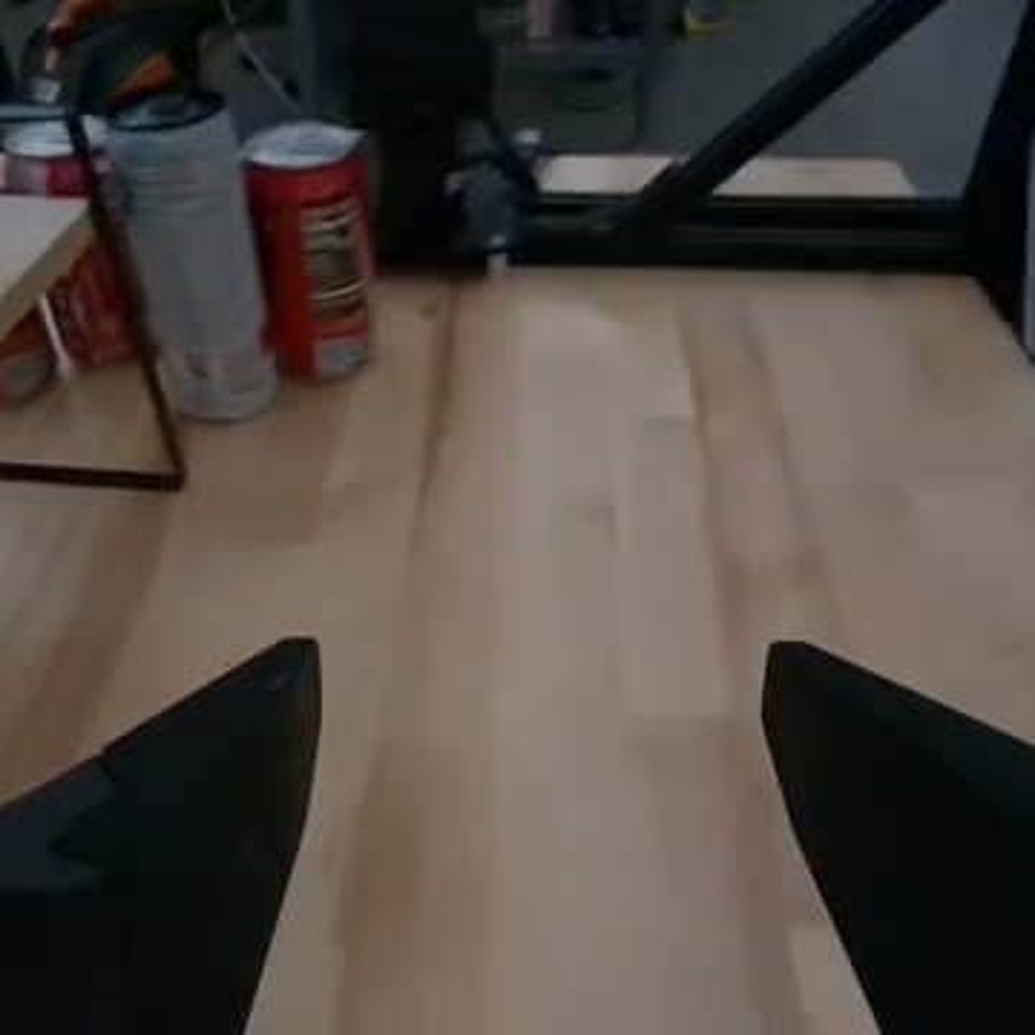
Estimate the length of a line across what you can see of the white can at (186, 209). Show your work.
Physical size: about 15.4 cm
Endpoints: (163, 97), (230, 418)
Apparent size = sqrt((230 - 163)^2 + (418 - 97)^2) = 328 px
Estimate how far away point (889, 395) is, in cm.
49.9
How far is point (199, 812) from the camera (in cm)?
7.0
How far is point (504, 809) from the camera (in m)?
0.324
